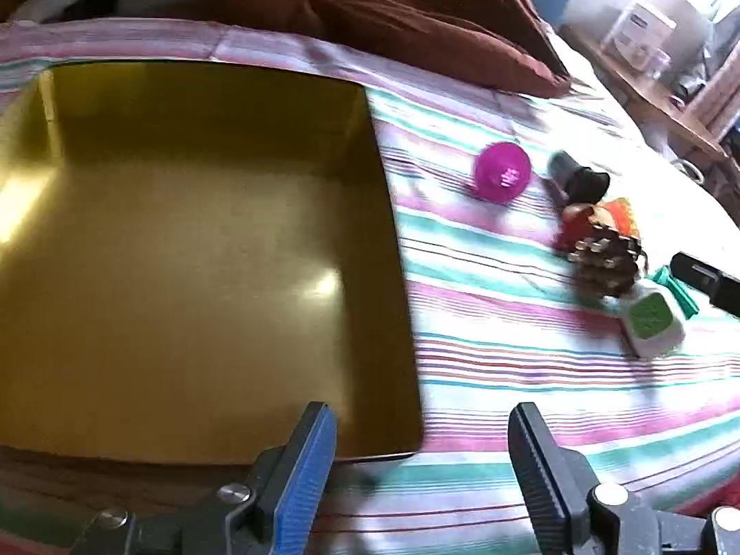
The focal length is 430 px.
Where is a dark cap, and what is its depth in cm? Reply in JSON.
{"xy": [580, 178], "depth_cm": 40.2}
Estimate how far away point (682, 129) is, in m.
1.002
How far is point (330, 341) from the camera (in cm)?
23.1
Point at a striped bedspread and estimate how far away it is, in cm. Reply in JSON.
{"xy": [500, 368], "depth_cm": 26.0}
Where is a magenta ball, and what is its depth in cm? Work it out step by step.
Position in the image: (501, 171)
Edge pixels: (476, 197), (525, 150)
Size in the image = √((525 - 476)² + (197 - 150)²) = 68 px
True size ≈ 6.0 cm
Distance from the camera = focal length × true size / size in the image = 430 × 6.0 / 68 = 37.9 cm
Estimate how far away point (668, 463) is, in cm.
27.4
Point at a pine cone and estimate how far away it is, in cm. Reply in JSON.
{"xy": [604, 265], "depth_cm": 32.1}
